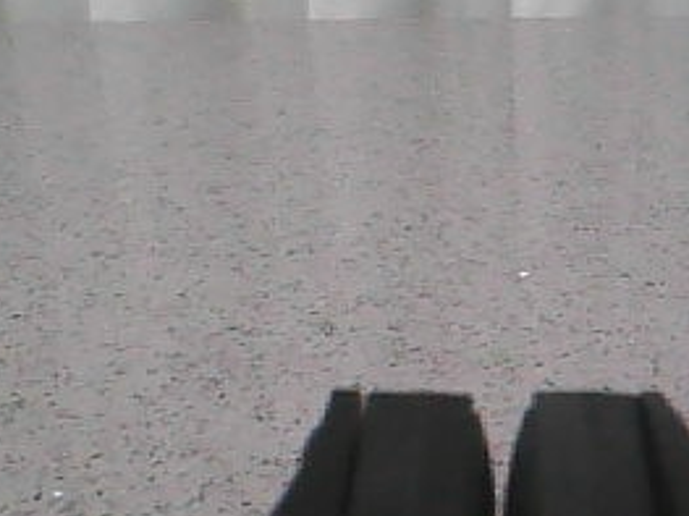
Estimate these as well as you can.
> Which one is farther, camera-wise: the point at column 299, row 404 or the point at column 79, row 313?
The point at column 79, row 313
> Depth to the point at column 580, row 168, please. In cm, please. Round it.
About 51 centimetres
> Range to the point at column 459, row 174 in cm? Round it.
About 51 centimetres
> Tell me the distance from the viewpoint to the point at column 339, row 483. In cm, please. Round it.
About 10 centimetres
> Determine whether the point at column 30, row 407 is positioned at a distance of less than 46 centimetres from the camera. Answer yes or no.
Yes
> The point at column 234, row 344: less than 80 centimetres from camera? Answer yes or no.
Yes
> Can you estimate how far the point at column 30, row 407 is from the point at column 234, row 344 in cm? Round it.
About 6 centimetres
